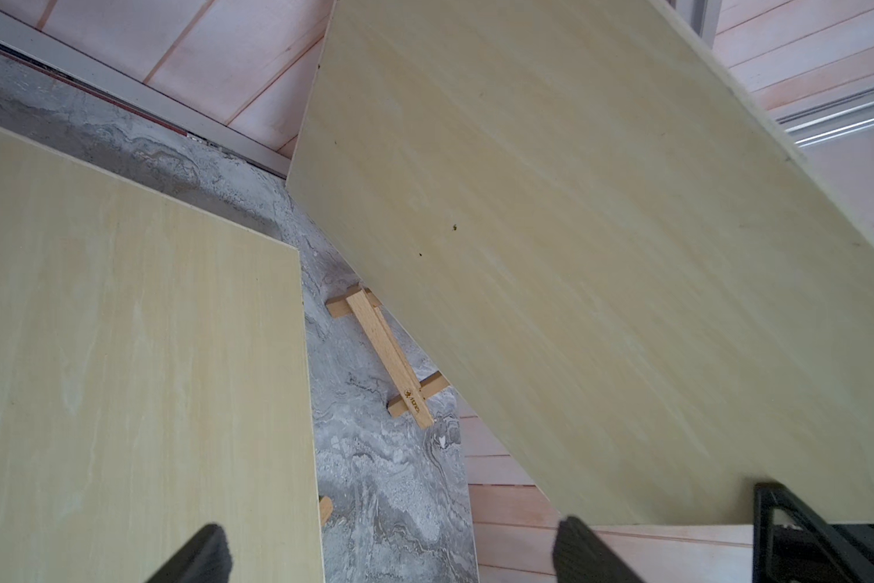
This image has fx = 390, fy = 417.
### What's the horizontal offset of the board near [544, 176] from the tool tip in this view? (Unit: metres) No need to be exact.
0.09 meters to the right, approximately.

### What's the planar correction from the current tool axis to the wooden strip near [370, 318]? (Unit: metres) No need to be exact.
To line the gripper up with the wooden strip near [370, 318] in its own frame, it should move 0.03 meters to the left and 0.13 meters down.

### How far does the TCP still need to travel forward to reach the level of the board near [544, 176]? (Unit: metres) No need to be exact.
The board near [544, 176] is 0.18 meters ahead.

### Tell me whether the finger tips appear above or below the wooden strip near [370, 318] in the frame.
In the frame, the finger tips are below the wooden strip near [370, 318].

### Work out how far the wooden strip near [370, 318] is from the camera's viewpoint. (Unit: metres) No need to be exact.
The wooden strip near [370, 318] sits about 0.46 meters away.

